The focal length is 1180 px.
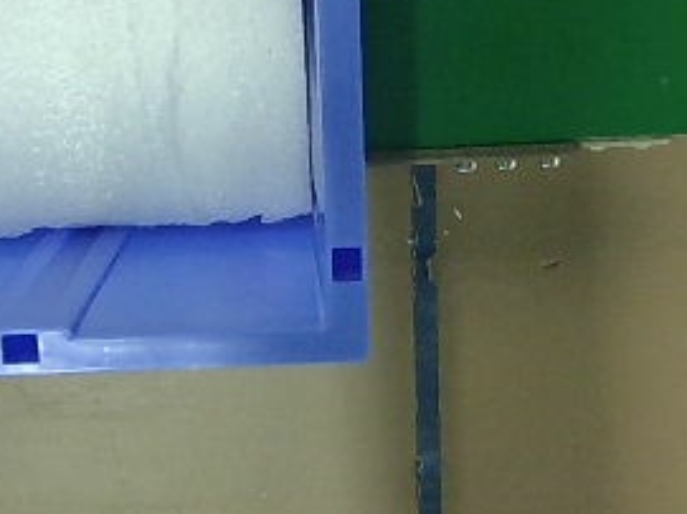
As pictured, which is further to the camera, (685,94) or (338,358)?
(685,94)

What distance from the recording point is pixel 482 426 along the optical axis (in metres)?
0.497

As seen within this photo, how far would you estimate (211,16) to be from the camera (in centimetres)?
41.8

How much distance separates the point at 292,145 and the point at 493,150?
3.05 inches

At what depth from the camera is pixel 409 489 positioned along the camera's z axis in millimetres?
502

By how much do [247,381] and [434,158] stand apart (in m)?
0.143

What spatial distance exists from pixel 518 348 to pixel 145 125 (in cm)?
17.9

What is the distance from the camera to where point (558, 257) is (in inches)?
18.90

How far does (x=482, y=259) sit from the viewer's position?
47.8 centimetres

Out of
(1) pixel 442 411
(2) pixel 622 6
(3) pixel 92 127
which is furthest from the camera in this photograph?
(1) pixel 442 411

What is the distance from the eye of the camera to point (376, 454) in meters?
0.497

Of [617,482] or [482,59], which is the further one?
[617,482]

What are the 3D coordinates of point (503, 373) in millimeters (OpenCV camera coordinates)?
(65, 48, 491)

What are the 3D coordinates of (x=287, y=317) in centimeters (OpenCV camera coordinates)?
(-1.7, 1.8, 35.1)

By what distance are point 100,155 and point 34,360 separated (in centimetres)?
11.6

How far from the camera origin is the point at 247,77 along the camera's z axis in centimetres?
42.4

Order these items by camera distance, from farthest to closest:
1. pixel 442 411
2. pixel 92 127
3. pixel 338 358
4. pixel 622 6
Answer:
pixel 442 411, pixel 92 127, pixel 622 6, pixel 338 358

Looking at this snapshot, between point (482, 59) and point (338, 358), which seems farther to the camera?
point (482, 59)

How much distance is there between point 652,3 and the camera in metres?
0.388

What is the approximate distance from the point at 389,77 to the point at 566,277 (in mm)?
138

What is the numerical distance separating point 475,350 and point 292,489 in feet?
0.317

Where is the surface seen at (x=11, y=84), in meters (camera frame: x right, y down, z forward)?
(-0.121, -0.063, 0.419)

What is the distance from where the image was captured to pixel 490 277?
481mm
